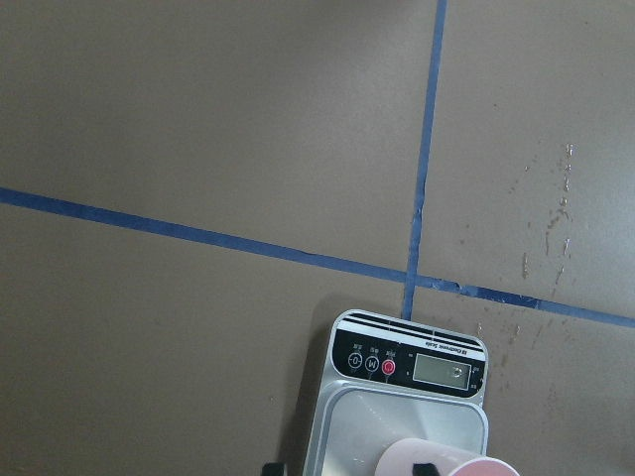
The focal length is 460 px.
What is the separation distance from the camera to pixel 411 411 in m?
0.35

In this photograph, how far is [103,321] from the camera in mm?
315

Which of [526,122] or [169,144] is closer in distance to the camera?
[169,144]

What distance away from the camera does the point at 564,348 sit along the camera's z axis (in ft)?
1.49

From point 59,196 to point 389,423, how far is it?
0.29 m

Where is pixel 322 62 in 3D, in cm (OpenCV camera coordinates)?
(0.4, -15.2, 39.4)

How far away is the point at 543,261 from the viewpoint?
45.6 centimetres

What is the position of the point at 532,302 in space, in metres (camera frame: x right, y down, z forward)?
(0.207, 0.060, 0.446)

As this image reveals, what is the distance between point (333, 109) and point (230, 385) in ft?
0.78

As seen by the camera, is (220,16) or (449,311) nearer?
(220,16)

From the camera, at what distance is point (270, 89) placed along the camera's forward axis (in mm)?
375

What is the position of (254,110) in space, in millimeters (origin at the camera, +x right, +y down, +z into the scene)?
(-51, -104, 368)

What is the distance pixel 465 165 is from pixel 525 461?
0.919 feet

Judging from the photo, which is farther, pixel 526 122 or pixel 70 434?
pixel 526 122

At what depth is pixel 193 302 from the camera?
337 millimetres

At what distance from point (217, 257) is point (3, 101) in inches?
6.94

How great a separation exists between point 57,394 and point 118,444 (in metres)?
0.05

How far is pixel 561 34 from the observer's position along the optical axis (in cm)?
49.7

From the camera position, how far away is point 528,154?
46.3cm

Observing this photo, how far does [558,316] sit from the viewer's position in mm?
455

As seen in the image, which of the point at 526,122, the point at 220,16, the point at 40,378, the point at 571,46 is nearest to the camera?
the point at 40,378

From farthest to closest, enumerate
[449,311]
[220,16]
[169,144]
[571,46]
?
[571,46]
[449,311]
[220,16]
[169,144]

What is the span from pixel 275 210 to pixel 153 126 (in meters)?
0.11
